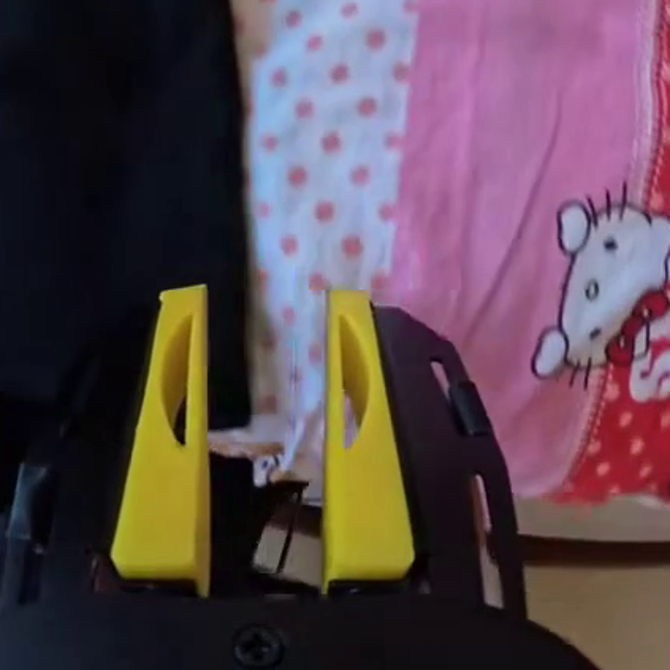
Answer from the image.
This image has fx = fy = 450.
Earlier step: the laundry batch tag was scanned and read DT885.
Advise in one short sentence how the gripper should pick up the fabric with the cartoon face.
Pinch a loose fold or edge of the fabric gently and lift it slowly so it doesn't snag.

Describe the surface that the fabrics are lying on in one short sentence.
The fabrics are lying on a light tan surface.

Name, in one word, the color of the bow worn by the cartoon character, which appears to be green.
Red

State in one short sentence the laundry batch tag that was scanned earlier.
The scanned laundry batch tag was DT885.

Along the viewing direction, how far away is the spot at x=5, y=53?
6.3 inches

